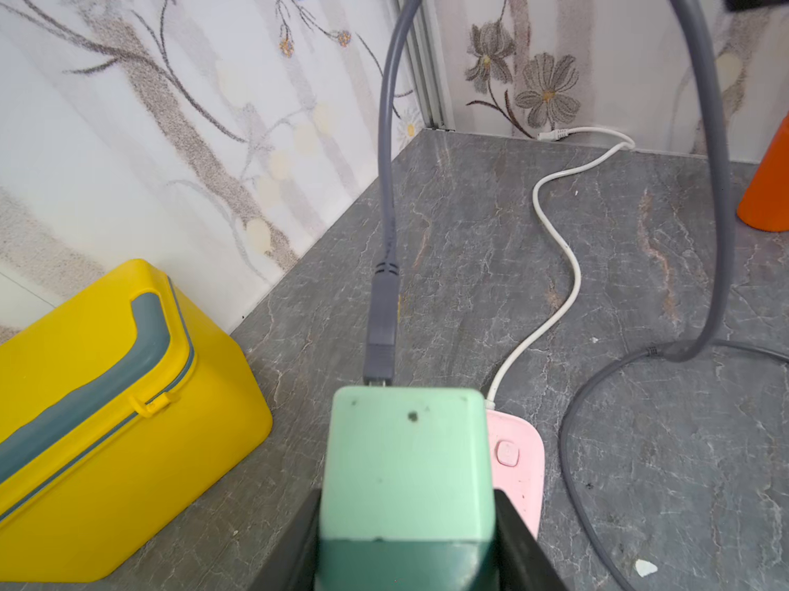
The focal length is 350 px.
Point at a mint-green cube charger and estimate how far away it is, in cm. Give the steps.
Location: (408, 519)
Endpoints: (321, 498), (494, 501)
Size in pixels = √((494 − 321)² + (501 − 498)²) = 173 px
Actual size ≈ 3.7 cm
Distance from the camera = focal length × actual size / size in pixels = 350 × 3.7 / 173 = 7.5 cm
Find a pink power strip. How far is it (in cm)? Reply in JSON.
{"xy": [516, 442], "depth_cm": 26.4}
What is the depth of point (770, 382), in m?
0.271
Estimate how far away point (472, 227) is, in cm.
45.6
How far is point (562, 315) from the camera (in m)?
0.350
